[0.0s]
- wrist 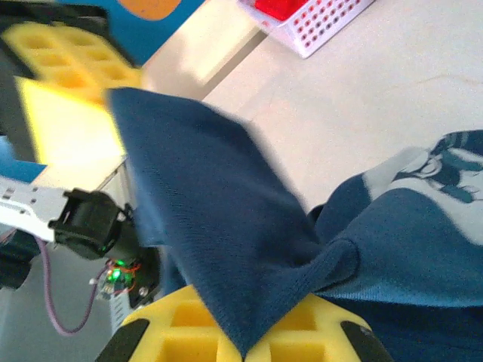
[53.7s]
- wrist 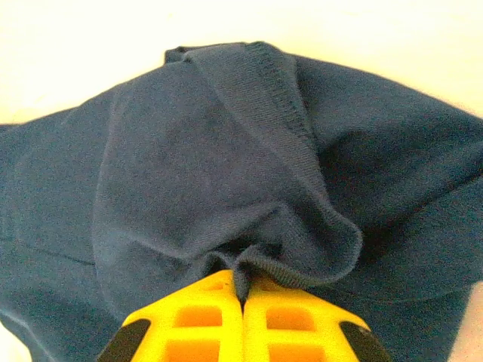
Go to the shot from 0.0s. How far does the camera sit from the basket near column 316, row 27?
About 19.1 inches
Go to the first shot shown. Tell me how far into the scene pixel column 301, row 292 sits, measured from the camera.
About 2.8 inches
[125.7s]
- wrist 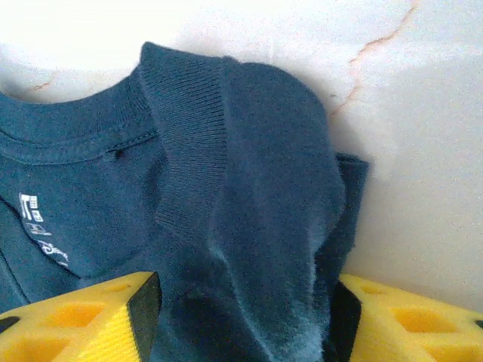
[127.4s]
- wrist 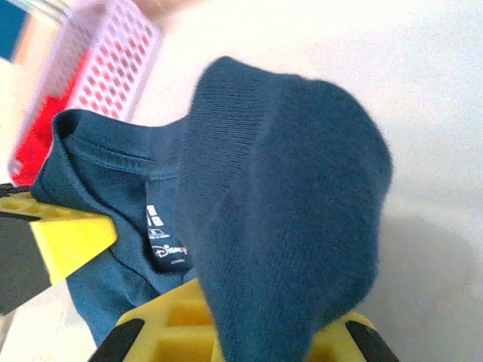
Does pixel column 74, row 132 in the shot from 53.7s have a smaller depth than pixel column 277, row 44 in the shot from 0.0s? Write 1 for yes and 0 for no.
1
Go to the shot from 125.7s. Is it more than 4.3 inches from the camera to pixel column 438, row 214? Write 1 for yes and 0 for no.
0
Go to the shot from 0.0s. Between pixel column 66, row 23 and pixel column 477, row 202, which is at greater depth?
Pixel column 477, row 202
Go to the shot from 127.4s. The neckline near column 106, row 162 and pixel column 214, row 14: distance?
About 11.5 inches
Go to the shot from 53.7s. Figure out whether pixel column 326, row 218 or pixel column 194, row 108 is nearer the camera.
Pixel column 326, row 218
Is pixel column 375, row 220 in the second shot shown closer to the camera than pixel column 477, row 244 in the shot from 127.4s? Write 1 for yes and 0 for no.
1
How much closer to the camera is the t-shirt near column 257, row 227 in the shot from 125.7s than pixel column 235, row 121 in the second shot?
1.7 inches
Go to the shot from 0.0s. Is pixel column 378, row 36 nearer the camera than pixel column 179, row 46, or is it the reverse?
Pixel column 378, row 36
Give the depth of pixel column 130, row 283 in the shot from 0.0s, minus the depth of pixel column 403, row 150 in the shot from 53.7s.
14.7 inches
